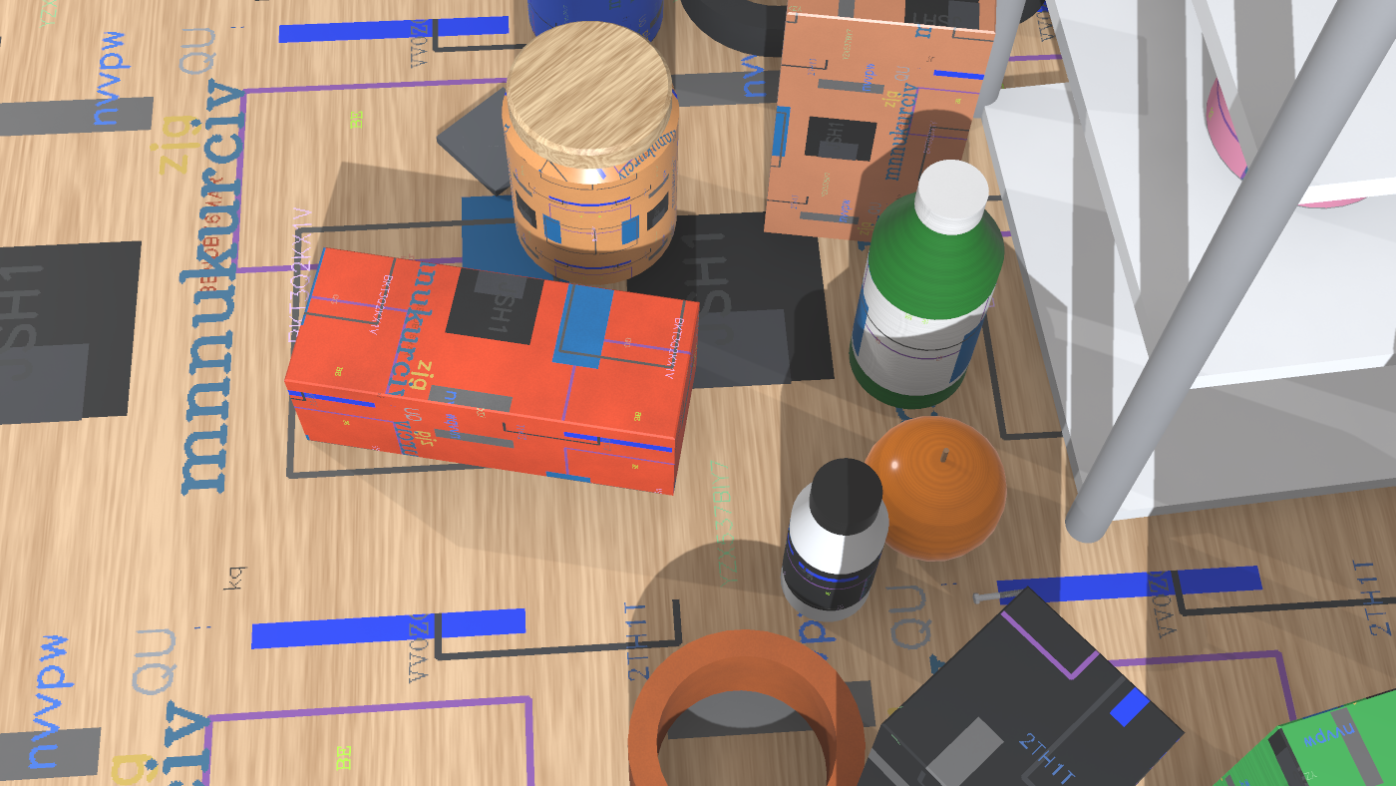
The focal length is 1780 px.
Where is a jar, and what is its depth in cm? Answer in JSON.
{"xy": [592, 152], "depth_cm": 80.4}
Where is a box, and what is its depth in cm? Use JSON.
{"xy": [870, 107], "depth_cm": 82.0}
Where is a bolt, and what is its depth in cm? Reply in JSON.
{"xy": [995, 595], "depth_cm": 83.2}
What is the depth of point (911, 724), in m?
0.591
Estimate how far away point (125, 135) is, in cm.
94.2
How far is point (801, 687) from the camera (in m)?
0.778
